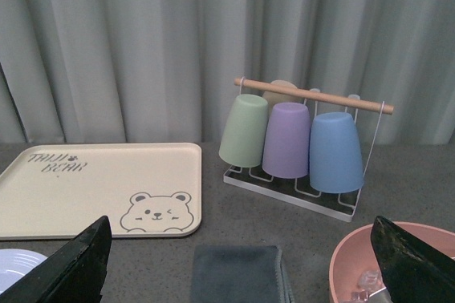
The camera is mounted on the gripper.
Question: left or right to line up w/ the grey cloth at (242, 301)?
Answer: Right, as far as I can tell.

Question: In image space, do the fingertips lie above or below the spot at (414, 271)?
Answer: The fingertips appear above the spot at (414, 271) in the shot.

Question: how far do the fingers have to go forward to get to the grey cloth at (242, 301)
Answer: About 6.4 inches along the axis.

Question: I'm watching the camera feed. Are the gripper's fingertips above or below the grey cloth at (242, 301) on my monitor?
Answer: The gripper's fingertips appear above the grey cloth at (242, 301) in the picture.

